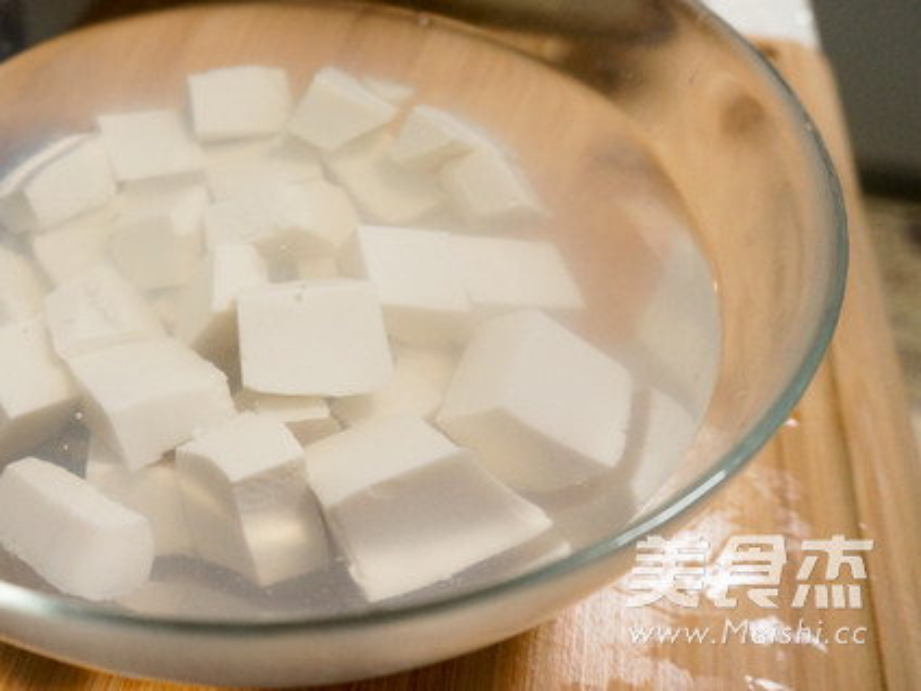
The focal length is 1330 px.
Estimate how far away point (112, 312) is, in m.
0.235
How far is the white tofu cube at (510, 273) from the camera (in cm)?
24.9
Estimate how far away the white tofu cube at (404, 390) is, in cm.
22.8
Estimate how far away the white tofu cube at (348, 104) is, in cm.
27.8
